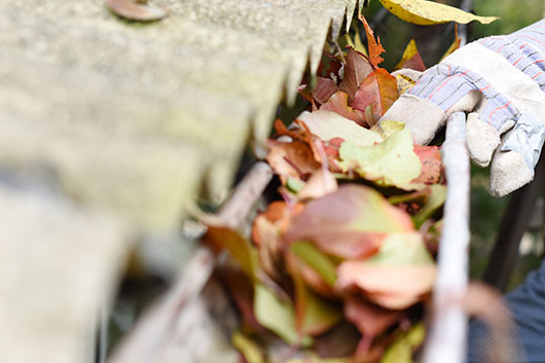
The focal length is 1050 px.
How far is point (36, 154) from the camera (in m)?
0.618
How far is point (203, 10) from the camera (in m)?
0.815
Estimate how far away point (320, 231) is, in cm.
70.6
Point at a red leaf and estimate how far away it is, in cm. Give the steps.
Pixel: (349, 222)
Edge pixels: (288, 228), (409, 216)
Apparent span = sqrt((409 - 288)^2 + (228 - 216)^2) = 122 px
True span: about 8.3 cm
Distance from the camera = focal length * true span / apparent span = 1050 * 8.3 / 122 = 71.4 cm
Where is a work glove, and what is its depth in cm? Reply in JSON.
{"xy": [516, 91], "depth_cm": 92.7}
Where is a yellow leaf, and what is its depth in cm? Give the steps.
Pixel: (427, 10)
Edge pixels: (379, 1), (498, 19)
Apparent span = sqrt((498 - 379)^2 + (19 - 1)^2) = 120 px
True span: about 11.3 cm
Distance from the camera = focal length * true span / apparent span = 1050 * 11.3 / 120 = 98.9 cm
